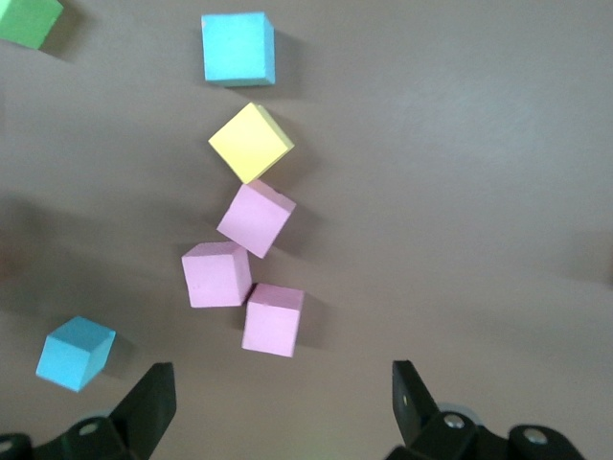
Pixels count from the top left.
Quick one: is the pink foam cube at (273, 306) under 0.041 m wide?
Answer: nope
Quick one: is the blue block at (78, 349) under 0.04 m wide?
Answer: nope
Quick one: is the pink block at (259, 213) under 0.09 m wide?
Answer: yep
